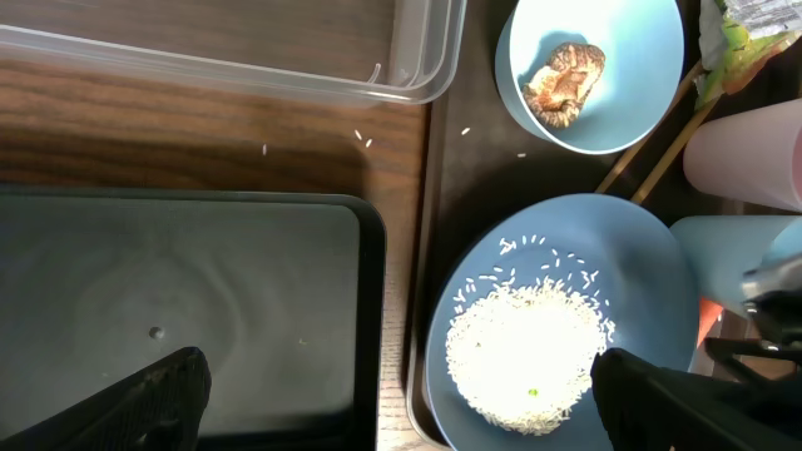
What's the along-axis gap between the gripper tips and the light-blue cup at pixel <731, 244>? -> 6.4 inches
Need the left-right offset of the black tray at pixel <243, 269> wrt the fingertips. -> Left: 4.0 inches
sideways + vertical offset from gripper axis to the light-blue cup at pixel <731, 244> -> Right: 8.5 inches / down: 2.2 inches
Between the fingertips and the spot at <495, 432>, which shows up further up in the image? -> The fingertips
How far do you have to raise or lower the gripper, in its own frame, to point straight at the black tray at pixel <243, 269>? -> Down: 2.6 inches
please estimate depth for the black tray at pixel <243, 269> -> 10.1 inches
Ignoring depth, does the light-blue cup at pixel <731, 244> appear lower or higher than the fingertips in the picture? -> Higher
